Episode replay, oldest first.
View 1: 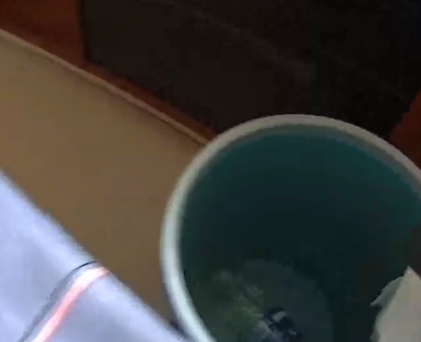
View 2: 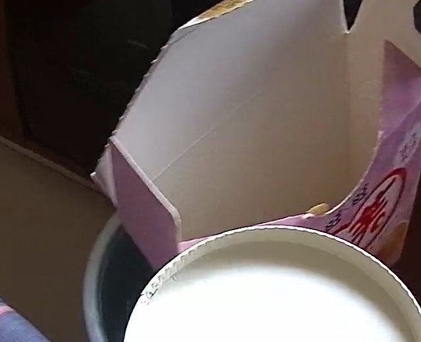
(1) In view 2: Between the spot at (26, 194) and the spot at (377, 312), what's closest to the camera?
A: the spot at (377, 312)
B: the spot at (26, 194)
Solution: A
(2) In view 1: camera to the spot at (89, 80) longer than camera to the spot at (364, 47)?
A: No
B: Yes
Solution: B
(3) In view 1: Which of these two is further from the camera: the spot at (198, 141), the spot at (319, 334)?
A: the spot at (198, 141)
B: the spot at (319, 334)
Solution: A
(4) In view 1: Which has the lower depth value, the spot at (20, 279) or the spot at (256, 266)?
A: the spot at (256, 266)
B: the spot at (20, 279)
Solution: B
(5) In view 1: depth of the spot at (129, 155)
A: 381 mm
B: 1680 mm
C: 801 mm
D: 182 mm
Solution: C
